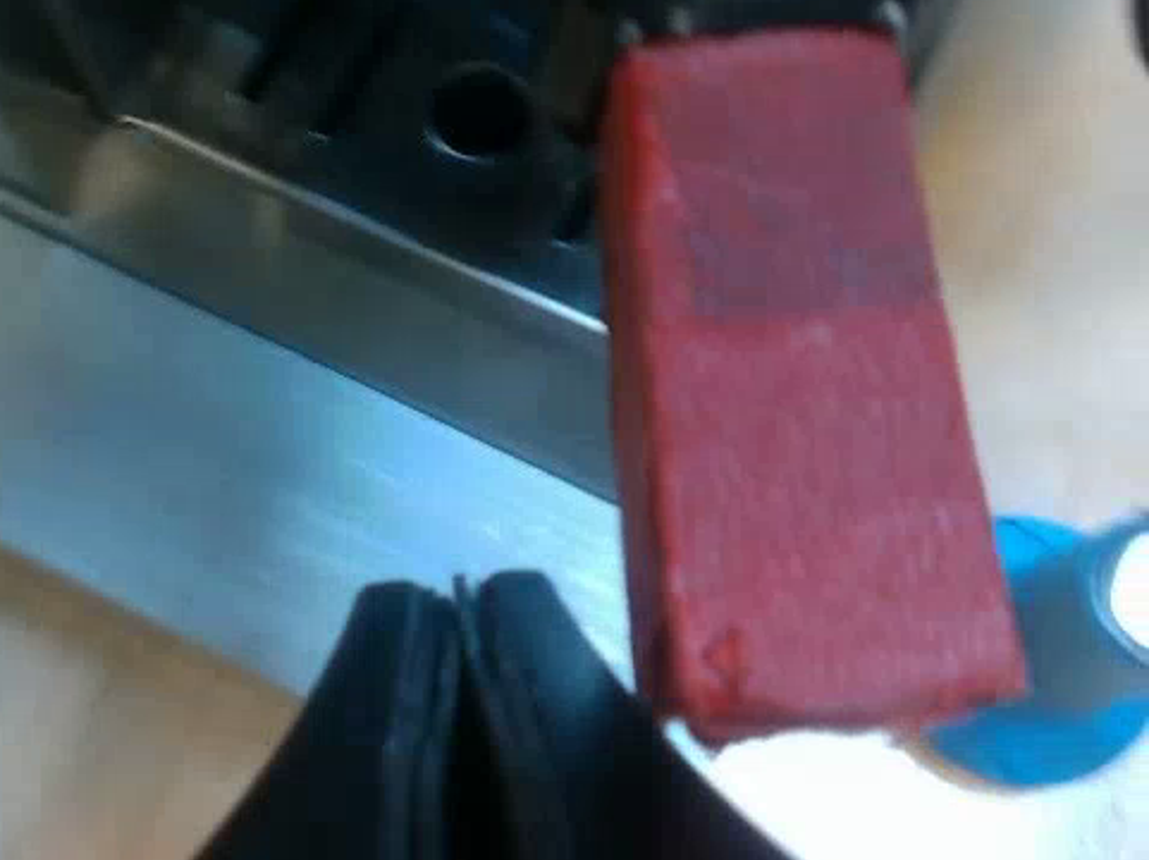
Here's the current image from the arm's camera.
The breadth of the handle is about 2.1 cm.
Based on the photo, the length of the handle is estimated at 4.4 cm.
